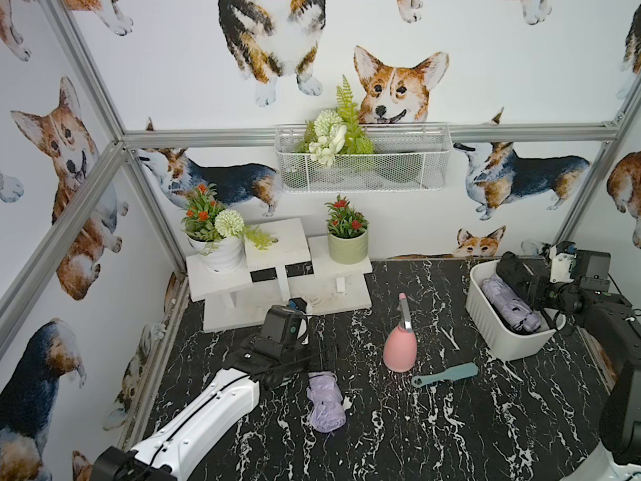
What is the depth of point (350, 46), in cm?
82.3
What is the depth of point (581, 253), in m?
0.747
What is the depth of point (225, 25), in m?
0.789
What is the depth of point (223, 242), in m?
0.897
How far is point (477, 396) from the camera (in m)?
0.951
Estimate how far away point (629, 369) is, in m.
0.496
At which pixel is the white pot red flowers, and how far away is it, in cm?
(217, 232), 89.7 cm
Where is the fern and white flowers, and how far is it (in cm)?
(331, 134), 80.7 cm
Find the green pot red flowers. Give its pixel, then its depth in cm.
(347, 230), 92.7 cm
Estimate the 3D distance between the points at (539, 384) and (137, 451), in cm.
88.0
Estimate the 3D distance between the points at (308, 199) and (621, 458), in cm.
76.0
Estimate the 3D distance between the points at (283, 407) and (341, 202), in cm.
50.5
